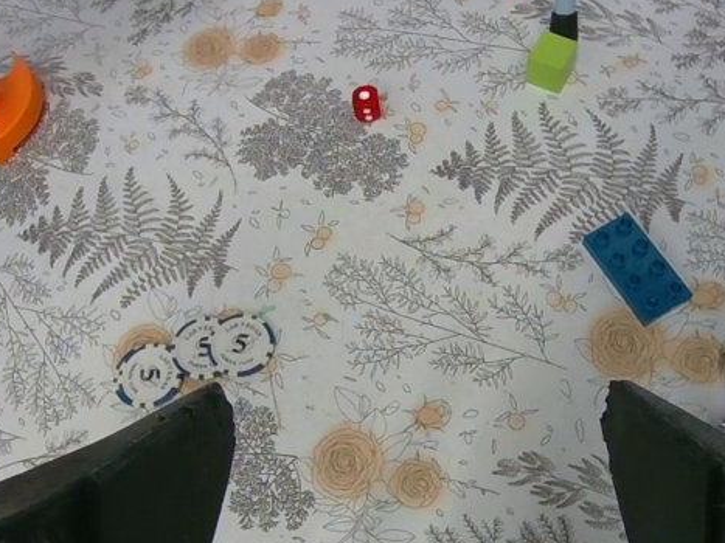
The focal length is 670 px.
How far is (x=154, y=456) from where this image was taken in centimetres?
10.7

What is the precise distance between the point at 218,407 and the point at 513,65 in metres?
0.39

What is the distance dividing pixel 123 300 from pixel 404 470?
21.4 cm

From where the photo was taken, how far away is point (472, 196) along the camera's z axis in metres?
0.43

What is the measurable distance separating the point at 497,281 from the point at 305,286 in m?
0.12

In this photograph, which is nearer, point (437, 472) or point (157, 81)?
point (437, 472)

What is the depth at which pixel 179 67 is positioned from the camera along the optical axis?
1.704ft

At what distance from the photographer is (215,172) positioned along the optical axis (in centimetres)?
47.4

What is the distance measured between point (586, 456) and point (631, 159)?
19.2cm

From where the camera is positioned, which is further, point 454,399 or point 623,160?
point 623,160

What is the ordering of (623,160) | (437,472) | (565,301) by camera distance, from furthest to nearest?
(623,160), (565,301), (437,472)

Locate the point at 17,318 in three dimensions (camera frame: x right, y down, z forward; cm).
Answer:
(-22.4, 3.2, 45.6)

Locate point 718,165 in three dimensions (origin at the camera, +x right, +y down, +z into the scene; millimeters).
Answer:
(222, -67, 404)

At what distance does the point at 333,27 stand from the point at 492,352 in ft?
0.90

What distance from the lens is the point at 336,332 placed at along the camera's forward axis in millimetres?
408

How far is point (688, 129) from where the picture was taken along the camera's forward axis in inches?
16.46

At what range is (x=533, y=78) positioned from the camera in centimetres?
44.8

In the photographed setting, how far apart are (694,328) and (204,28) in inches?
16.16

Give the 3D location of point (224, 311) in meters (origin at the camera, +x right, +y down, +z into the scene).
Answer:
(-0.085, 0.025, 0.429)

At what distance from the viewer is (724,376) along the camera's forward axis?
0.35 metres

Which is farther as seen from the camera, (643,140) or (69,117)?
(69,117)

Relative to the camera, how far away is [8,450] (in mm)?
418

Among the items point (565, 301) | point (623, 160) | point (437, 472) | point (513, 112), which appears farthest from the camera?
point (513, 112)
